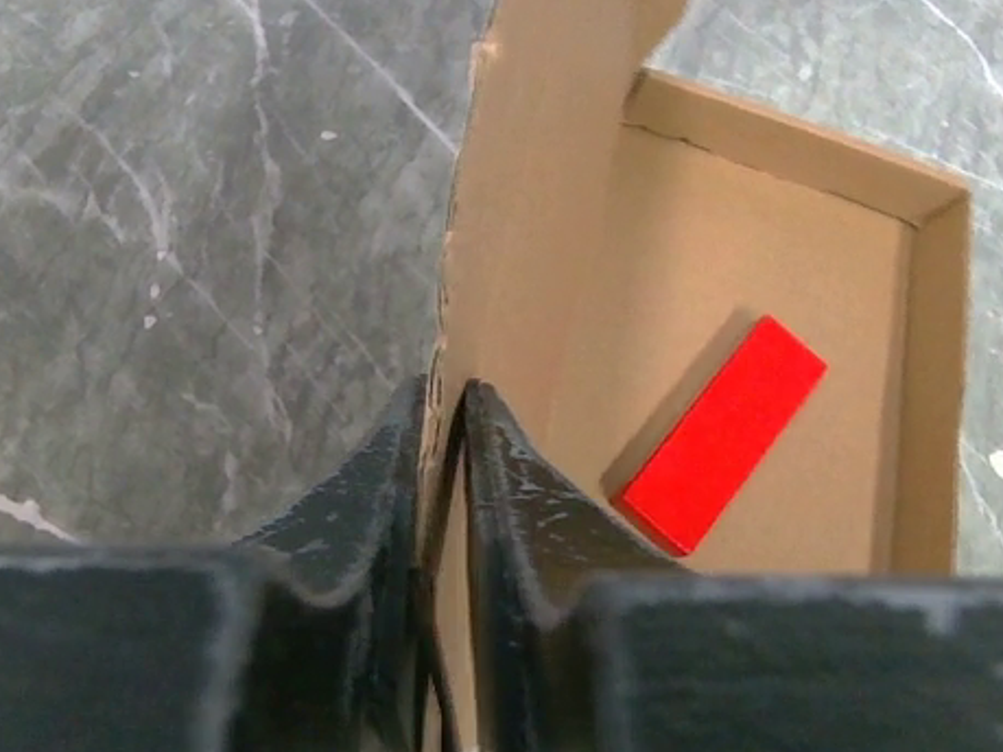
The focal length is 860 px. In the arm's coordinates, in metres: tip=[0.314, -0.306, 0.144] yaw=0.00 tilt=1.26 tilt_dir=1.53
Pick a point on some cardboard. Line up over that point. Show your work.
Cardboard: pixel (641, 213)
Going straight down, the gripper lands at: (412, 513)
Error right in the image ≈ 0.080 m
Error up in the image ≈ 0.109 m
Image right, in the arm's axes = (cos(yaw), sin(yaw)) = (cos(0.00), sin(0.00)) = (1.000, 0.000)
Image up, in the arm's axes = (-sin(yaw), cos(yaw)) = (0.000, 1.000)
Move = error right × image right + error up × image up = 0.080 × (1.000, 0.000) + 0.109 × (0.000, 1.000) = (0.080, 0.109) m
New position = tip + move = (0.314, -0.306) + (0.080, 0.109) = (0.394, -0.197) m
Length of the move = √(0.080² + 0.109²) = 0.135 m
Already lined up (within 0.02 m)? 0.135 ≥ 0.02, so no
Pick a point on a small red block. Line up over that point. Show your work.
Small red block: pixel (704, 462)
Going straight down, the gripper lands at: (412, 513)
Error right in the image ≈ 0.094 m
Error up in the image ≈ 0.017 m
Image right, in the arm's axes = (cos(yaw), sin(yaw)) = (cos(0.00), sin(0.00)) = (1.000, 0.000)
Image up, in the arm's axes = (-sin(yaw), cos(yaw)) = (0.000, 1.000)
Move = error right × image right + error up × image up = 0.094 × (1.000, 0.000) + 0.017 × (0.000, 1.000) = (0.094, 0.017) m
New position = tip + move = (0.314, -0.306) + (0.094, 0.017) = (0.408, -0.289) m
Length of the move = √(0.094² + 0.017²) = 0.096 m
Already lined up (within 0.02 m)? 0.096 ≥ 0.02, so no
